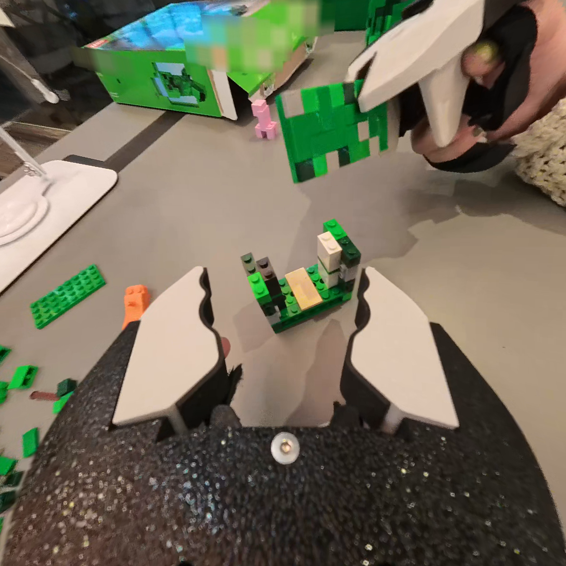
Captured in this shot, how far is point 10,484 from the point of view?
149mm

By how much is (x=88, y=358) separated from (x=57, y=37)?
336.5 centimetres

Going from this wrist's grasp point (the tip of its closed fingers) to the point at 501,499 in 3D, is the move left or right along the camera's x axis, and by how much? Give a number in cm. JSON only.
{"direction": "right", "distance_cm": 4.1}

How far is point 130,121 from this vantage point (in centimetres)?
39.9

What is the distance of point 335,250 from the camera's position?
13.5cm

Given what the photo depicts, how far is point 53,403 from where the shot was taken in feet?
0.576

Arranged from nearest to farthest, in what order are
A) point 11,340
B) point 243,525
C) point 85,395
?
point 243,525, point 85,395, point 11,340

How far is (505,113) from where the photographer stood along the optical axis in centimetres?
12.5

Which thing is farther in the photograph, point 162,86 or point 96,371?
point 162,86

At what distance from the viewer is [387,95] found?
10.4cm

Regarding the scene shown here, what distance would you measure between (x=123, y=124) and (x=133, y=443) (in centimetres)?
51.4

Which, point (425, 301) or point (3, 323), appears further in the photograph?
point (3, 323)

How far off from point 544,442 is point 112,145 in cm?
55.3

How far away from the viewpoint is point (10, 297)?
237 millimetres

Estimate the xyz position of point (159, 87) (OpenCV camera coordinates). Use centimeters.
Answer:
(-19.1, -30.0, 36.6)

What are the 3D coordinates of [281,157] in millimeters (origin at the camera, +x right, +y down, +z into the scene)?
(-2, -153, 289)

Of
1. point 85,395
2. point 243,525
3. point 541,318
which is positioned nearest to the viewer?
point 243,525

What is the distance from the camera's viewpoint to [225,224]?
0.245 meters

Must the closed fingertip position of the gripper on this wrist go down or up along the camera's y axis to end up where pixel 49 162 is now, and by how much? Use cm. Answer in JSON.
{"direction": "up", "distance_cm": 17.1}

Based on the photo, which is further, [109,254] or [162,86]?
[162,86]

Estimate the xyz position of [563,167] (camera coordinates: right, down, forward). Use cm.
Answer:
(21.0, -8.7, 17.8)

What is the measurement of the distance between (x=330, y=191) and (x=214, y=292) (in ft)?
0.512

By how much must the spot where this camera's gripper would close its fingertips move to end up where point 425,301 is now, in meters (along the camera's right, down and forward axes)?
(0.104, 0.023, 0.030)

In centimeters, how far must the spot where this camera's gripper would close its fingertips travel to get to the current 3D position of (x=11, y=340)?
25.6

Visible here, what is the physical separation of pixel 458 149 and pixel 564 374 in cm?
15.8

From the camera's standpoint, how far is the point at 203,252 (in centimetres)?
23.0

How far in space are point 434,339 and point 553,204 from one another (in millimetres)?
228
